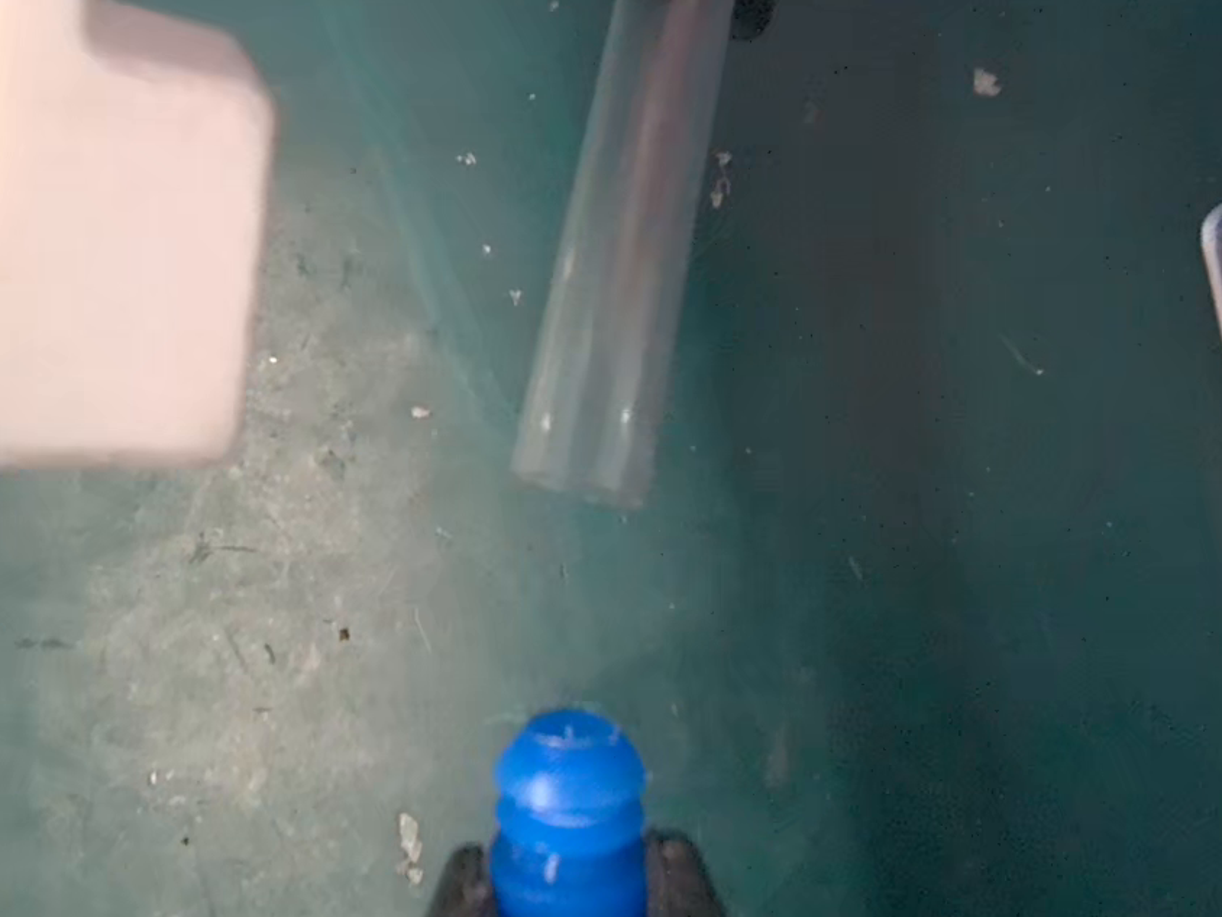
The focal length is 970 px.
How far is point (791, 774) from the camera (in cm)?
18.2
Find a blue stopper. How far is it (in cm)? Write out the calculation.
Position in the image: (562, 855)
Edges: (490, 870), (643, 870)
Span in pixels = 643 - 490 = 153 px
Real span ~ 1.4 cm
Distance from the camera = focal length * real span / span in pixels = 970 * 1.4 / 153 = 8.9 cm
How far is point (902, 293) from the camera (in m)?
0.20
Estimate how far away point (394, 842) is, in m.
0.19
